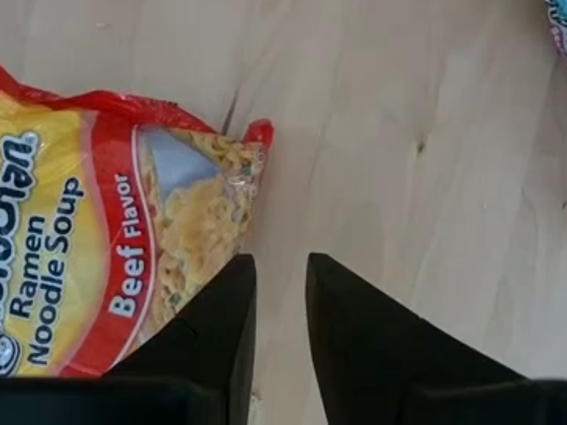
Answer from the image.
tcp to the red beef-flavour ramen packet at (x=94, y=236) along the approach axis, how far
In cm, please. 7 cm ahead.
lateral delta fingertips to the red beef-flavour ramen packet at (x=94, y=236)
In cm, please. I'd say 6 cm to the left.
